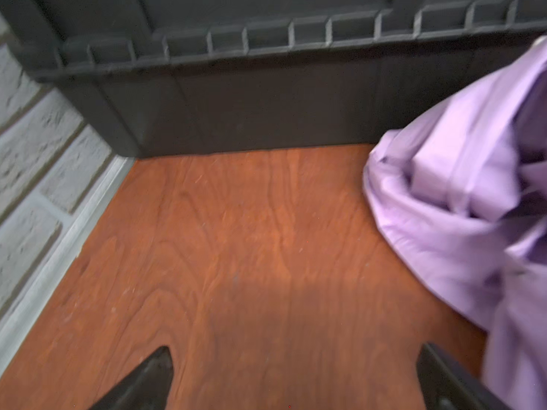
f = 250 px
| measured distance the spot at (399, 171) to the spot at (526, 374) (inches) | 4.7 |
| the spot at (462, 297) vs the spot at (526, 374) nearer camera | spot at (526, 374) |
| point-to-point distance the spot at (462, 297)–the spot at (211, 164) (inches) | 9.8 |
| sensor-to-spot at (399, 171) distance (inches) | 6.7 |
